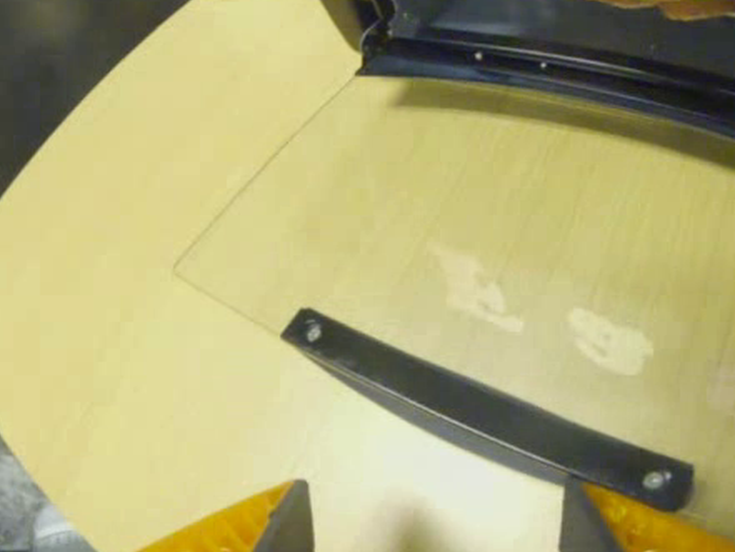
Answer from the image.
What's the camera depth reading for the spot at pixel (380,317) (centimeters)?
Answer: It's 23.3 cm away.
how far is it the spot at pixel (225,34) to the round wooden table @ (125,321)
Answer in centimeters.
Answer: Roughly 28.9 cm in a straight line.
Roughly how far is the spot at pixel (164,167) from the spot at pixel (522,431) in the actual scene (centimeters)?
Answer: Best guess: 30.2 cm.
